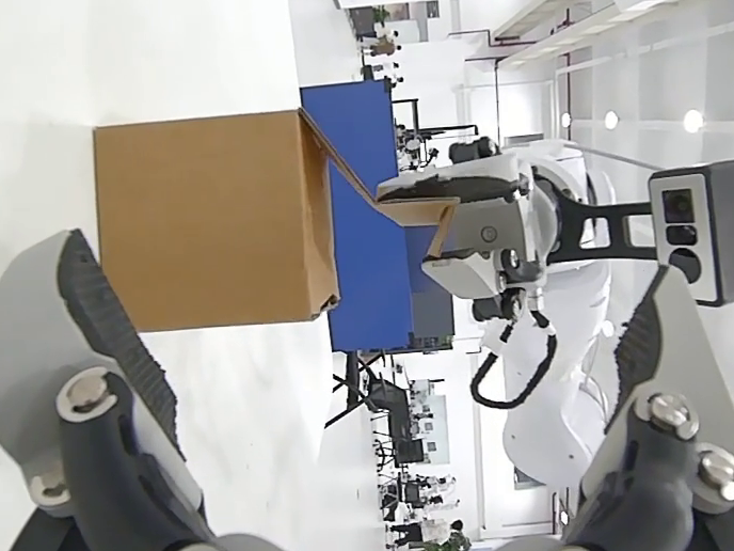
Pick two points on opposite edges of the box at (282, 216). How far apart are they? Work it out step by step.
Physical size ≈ 14.7 cm
Endpoints: (100, 232), (455, 201)
Size in pixels = √((455 - 100)² + (232 - 201)²) = 356 px
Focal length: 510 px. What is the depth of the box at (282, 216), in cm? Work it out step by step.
Distance from the camera = focal length × physical size / size in pixels = 510 × 14.7 / 356 = 21.1 cm
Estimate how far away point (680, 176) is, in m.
0.237
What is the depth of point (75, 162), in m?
0.182
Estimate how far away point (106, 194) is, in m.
0.194
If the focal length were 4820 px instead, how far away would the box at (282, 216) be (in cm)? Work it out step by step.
Distance from the camera = focal length × physical size / size in pixels = 4820 × 14.7 / 356 = 199.0 cm
